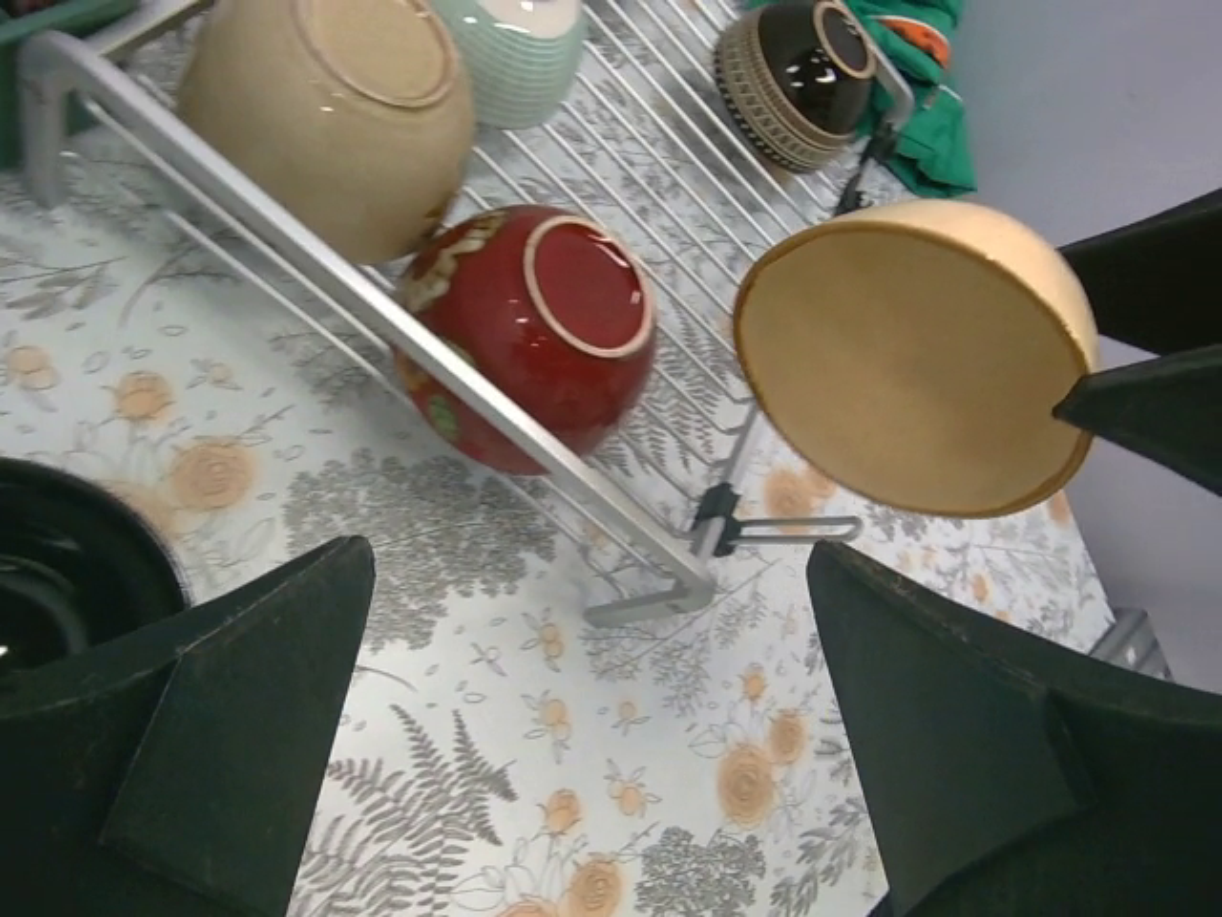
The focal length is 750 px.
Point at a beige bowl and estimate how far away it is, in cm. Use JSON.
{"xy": [337, 100], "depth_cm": 25.0}
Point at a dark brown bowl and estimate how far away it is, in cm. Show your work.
Location: (795, 62)
Endpoints: (732, 116), (869, 47)
Apparent size = sqrt((869 - 732)**2 + (116 - 47)**2) = 153 px
Physical size ~ 9.6 cm
Distance from the camera = focal length * physical size / apparent size = 750 * 9.6 / 153 = 47.1 cm
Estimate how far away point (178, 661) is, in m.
0.083
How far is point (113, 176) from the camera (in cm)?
30.2
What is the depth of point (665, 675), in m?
0.393
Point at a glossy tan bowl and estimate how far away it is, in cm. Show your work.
Location: (913, 335)
Endpoints: (736, 339), (1088, 371)
Apparent size = sqrt((1088 - 736)**2 + (371 - 339)**2) = 353 px
Physical size ~ 10.6 cm
Distance from the camera = focal length * physical size / apparent size = 750 * 10.6 / 353 = 22.5 cm
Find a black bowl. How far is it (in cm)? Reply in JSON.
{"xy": [86, 572], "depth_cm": 23.6}
